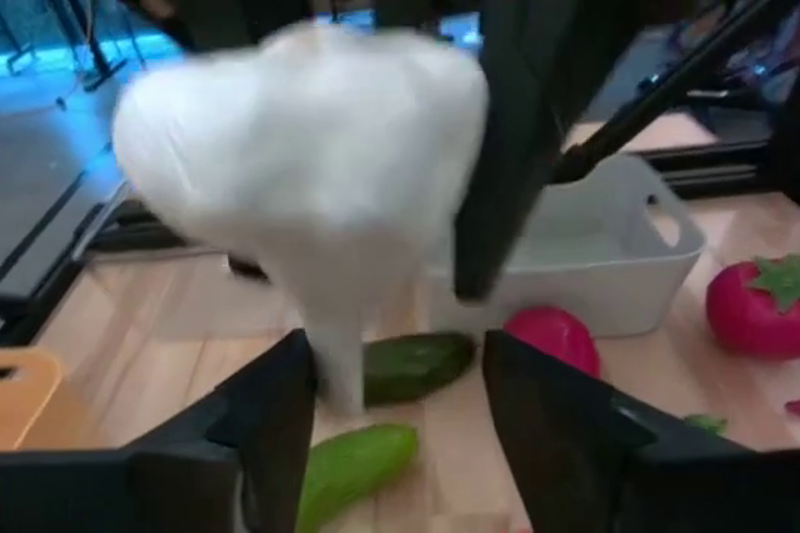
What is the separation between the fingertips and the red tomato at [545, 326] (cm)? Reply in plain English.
The gap between the jaw tips and the red tomato at [545, 326] is about 21.6 cm.

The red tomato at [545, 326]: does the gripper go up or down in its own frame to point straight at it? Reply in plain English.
In the gripper's own frame, the vertical direction toward the red tomato at [545, 326] is down.

